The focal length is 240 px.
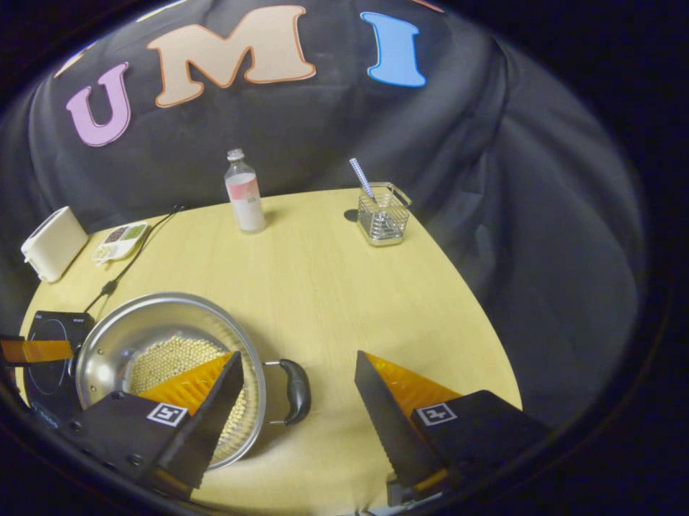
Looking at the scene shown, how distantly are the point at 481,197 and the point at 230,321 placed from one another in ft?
2.49

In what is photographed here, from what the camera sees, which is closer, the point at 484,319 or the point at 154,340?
the point at 154,340

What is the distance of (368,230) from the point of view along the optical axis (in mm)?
414

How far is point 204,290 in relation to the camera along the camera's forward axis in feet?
1.10

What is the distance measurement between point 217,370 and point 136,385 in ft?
0.83

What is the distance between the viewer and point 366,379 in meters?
0.13

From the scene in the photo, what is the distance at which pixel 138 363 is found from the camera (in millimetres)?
198

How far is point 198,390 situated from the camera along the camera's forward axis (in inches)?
3.16

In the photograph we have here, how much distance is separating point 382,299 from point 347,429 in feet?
0.69

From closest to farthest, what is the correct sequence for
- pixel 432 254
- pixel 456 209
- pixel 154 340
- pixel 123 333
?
pixel 123 333
pixel 154 340
pixel 432 254
pixel 456 209

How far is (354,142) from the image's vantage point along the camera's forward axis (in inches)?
20.49

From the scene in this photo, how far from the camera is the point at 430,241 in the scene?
458 millimetres

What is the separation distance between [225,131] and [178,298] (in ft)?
1.49

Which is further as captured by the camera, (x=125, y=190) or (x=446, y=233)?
(x=446, y=233)

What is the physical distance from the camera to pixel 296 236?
1.505 feet

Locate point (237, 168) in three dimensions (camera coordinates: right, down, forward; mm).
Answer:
(-192, -194, 371)

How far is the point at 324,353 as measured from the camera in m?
0.27

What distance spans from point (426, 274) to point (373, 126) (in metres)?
0.42

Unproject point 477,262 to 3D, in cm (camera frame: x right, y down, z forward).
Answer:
(48.2, 1.5, 73.4)

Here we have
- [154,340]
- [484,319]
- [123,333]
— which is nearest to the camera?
[123,333]

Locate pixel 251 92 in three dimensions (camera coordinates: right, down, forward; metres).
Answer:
(-0.178, -0.425, 0.355)

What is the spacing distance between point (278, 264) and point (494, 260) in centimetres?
69.1

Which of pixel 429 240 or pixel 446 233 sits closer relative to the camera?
pixel 429 240
